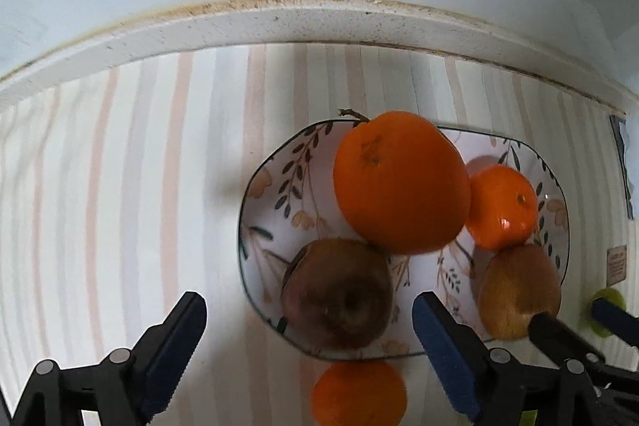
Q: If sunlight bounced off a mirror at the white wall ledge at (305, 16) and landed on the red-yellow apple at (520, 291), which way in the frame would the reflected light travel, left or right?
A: right
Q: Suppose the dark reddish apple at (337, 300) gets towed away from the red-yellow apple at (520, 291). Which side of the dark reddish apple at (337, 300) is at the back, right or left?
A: right
